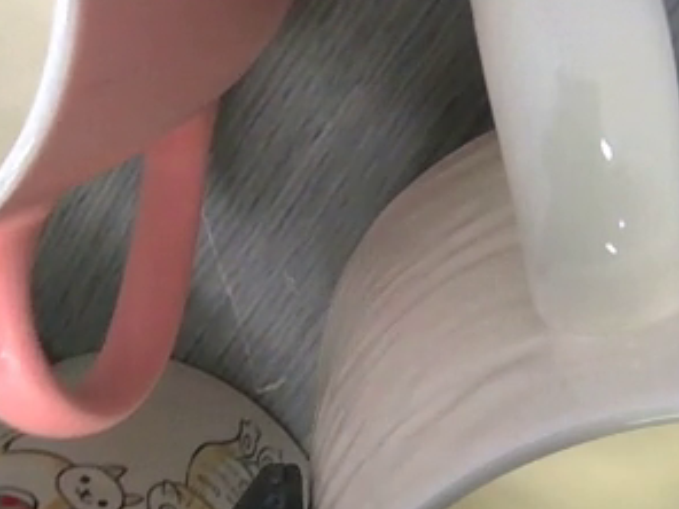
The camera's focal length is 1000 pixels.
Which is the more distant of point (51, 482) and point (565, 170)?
Point (51, 482).
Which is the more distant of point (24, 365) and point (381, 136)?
Point (381, 136).
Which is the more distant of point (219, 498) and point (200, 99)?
Point (219, 498).
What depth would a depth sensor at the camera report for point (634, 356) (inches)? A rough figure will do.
4 inches.
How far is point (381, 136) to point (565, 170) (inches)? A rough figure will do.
4 inches.
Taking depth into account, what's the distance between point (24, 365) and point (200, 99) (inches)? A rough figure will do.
2 inches.
